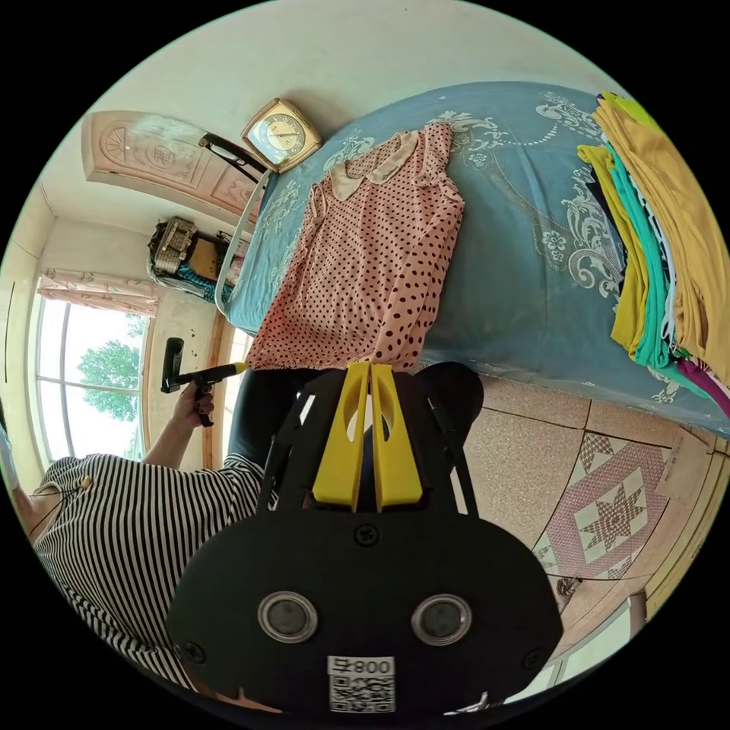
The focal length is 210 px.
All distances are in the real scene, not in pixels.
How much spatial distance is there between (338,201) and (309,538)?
1.932 feet

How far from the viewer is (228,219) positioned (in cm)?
122.7

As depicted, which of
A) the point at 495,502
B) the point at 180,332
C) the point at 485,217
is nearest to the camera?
the point at 485,217

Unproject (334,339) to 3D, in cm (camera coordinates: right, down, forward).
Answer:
(-6.1, -5.7, 38.5)

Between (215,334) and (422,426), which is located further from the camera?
(215,334)

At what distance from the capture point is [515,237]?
19.7 centimetres

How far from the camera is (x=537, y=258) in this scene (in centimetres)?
18.0

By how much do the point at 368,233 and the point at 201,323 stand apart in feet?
8.300

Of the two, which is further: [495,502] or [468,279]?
[495,502]

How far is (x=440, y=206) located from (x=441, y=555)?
0.375 m

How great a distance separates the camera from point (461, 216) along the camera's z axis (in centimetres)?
23.7

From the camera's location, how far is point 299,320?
434 millimetres

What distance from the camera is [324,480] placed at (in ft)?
0.203

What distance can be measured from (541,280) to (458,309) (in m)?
0.107

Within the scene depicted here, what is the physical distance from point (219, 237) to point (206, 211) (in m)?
0.378

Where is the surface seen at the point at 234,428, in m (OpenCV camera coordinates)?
(-0.301, 0.131, 0.413)

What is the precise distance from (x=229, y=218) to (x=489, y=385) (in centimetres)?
205.8

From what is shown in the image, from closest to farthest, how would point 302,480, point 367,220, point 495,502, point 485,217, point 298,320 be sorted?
point 302,480, point 485,217, point 367,220, point 298,320, point 495,502

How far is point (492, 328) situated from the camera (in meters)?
0.216

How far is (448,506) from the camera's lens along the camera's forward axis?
5.5 centimetres

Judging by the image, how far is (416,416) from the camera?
84 millimetres

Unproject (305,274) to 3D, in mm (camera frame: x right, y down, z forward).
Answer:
(-136, -208, 422)

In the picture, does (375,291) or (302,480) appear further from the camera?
(375,291)
